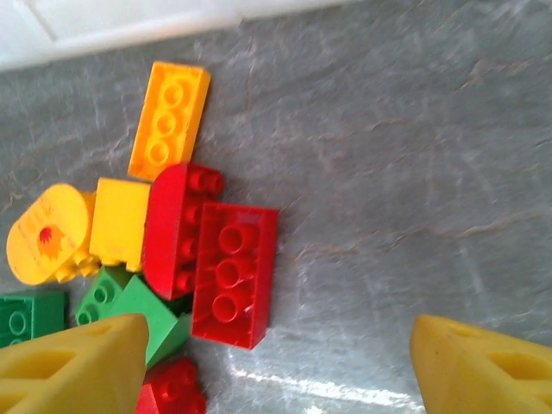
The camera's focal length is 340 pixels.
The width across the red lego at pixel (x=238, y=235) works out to 3.5 cm.
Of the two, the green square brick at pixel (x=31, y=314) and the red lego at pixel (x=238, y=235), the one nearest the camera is the red lego.
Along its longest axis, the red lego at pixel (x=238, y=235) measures 6.3 cm.
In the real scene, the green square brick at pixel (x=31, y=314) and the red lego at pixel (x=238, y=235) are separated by 13.5 cm, point to point.
